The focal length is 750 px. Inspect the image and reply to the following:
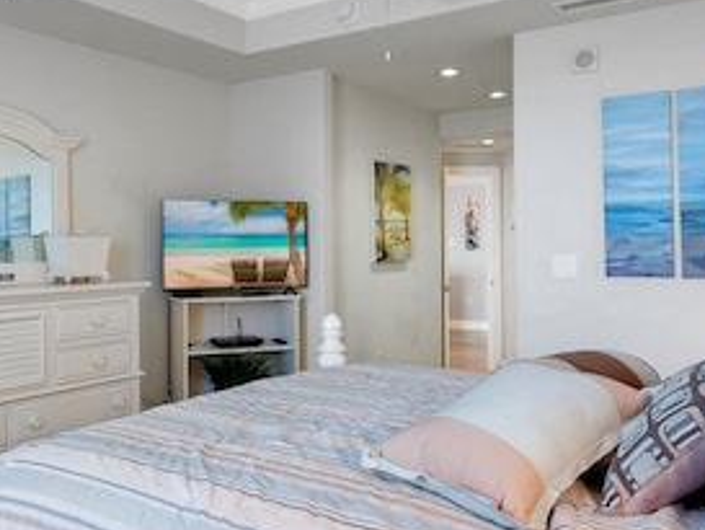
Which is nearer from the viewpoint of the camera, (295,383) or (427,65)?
(295,383)

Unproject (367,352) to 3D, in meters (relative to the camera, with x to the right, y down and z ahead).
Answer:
(0.08, 0.65, 5.62)

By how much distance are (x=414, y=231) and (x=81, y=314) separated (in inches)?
135

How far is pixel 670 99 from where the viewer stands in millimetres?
3942

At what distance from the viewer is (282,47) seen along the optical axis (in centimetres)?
439

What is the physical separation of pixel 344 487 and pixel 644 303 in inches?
117

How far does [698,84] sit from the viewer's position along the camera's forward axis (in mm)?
3897

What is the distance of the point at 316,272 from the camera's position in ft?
16.4

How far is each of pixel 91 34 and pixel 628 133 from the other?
284 cm

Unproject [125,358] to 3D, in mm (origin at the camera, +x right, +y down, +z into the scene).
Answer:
(-1173, 474, 3708)

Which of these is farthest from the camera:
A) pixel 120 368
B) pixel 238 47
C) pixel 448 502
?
pixel 238 47

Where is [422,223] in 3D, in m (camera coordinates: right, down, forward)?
(0.54, -0.35, 6.47)

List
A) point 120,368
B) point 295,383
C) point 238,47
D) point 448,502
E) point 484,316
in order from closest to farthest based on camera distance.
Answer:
point 448,502
point 295,383
point 120,368
point 238,47
point 484,316

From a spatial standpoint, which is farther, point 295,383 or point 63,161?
point 63,161

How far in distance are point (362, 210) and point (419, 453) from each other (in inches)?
165

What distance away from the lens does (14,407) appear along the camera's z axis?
10.2 ft

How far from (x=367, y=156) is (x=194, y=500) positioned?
14.6 feet

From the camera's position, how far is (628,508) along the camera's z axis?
143 cm

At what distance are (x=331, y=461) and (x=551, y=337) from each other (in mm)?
2815

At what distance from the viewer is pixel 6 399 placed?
308 cm

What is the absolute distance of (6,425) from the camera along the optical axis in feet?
10.1

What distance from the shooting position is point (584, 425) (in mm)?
1612
